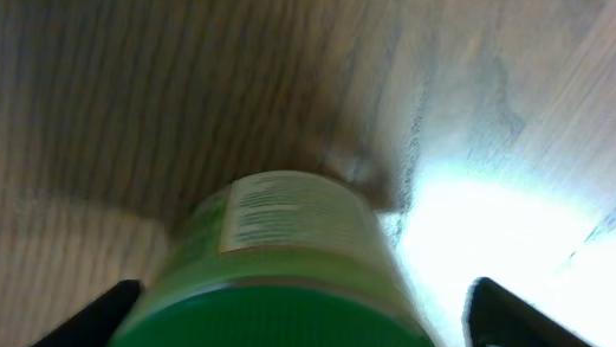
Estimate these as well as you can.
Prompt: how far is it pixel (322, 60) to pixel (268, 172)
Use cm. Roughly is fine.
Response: 4

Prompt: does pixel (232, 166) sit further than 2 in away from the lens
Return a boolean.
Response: true

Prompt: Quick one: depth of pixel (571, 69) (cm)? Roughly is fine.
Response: 11

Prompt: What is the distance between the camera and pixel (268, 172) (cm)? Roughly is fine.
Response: 12

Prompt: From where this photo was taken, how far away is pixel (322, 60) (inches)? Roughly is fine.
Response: 4

